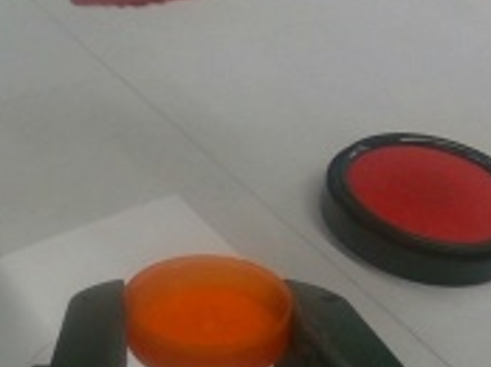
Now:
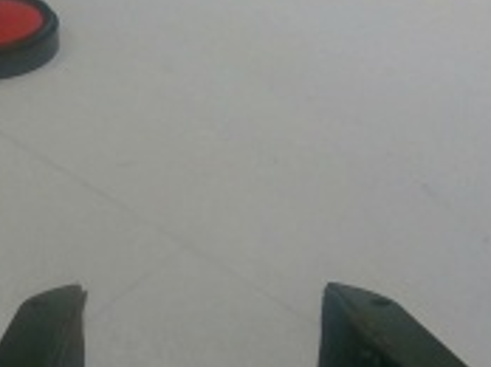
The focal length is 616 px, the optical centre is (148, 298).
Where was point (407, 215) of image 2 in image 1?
out of view
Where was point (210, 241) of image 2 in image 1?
out of view
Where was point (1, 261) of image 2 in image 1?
out of view
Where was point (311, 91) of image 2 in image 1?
out of view
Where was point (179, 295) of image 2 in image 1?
out of view
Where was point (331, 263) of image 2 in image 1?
out of view
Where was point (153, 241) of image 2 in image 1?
out of view
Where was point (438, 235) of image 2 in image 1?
out of view
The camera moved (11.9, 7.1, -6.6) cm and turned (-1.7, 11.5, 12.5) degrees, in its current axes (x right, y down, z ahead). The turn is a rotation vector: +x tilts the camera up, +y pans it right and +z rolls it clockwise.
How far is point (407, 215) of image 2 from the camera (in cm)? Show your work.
Match in image 1: out of view, so can't triangulate
Depth by eye ≈ 21.5 cm
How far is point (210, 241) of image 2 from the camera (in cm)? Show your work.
Match in image 1: out of view, so can't triangulate
Depth by eye ≈ 20.4 cm
